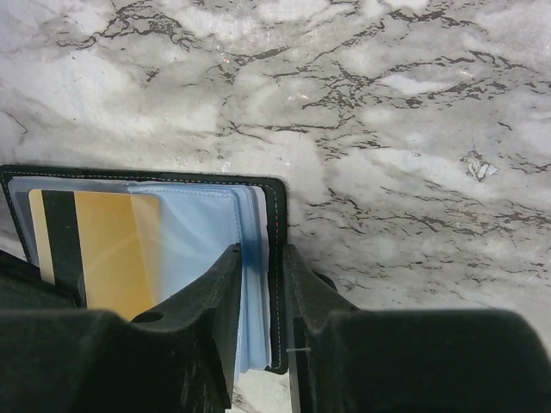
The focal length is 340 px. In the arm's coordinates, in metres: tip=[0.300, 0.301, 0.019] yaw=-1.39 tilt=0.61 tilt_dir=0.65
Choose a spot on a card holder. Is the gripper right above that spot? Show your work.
Card holder: pixel (15, 176)
Going straight down, the gripper lands at: (264, 253)
Error right in the image: about -0.135 m
Error up in the image: about 0.029 m
Image right, in the arm's axes = (cos(yaw), sin(yaw)) = (cos(-1.39), sin(-1.39)) = (0.180, -0.984)
Image up, in the arm's axes = (-sin(yaw), cos(yaw)) = (0.984, 0.180)
Move = error right * image right + error up * image up = -0.135 * (0.180, -0.984) + 0.029 * (0.984, 0.180) = (0.004, 0.138) m
Target = tip + move = (0.300, 0.301) + (0.004, 0.138) = (0.304, 0.439) m
Distance to move = sqrt(0.004^2 + 0.138^2) = 0.138 m
Lined up (within 0.02 m)? 0.138 >= 0.02, so no
